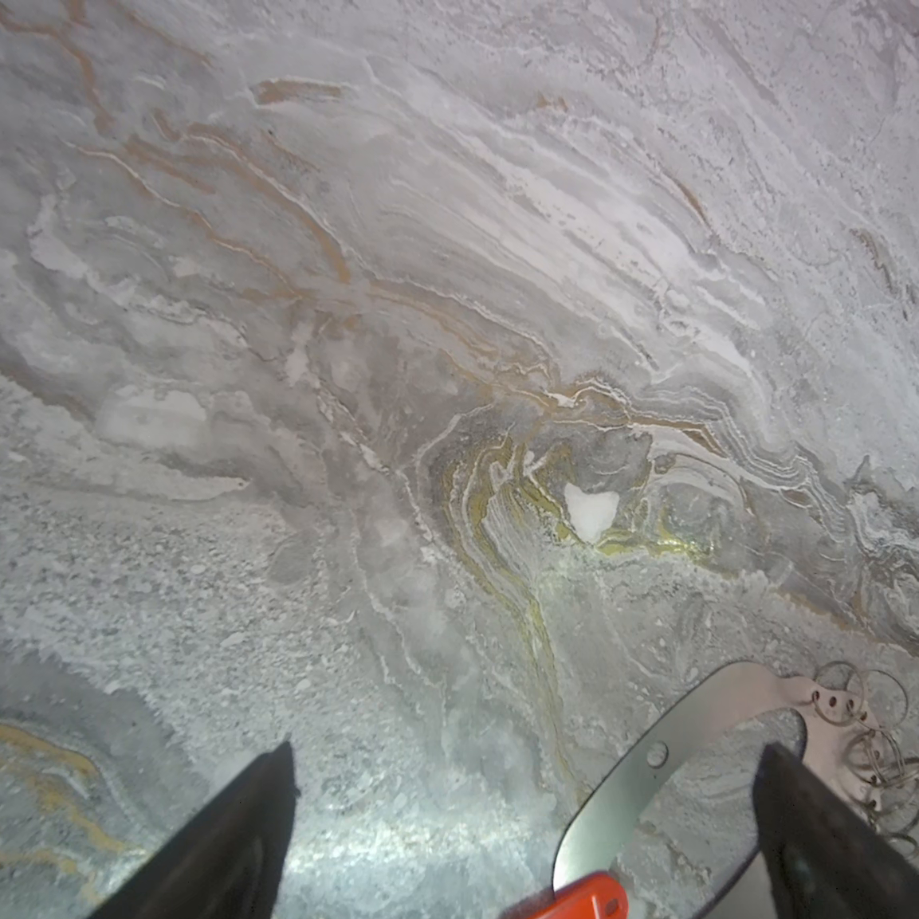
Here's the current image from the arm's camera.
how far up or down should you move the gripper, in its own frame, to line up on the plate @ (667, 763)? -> 8.9 cm down
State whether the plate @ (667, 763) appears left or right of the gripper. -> right
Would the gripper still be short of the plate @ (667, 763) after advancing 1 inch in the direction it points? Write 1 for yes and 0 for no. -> 1
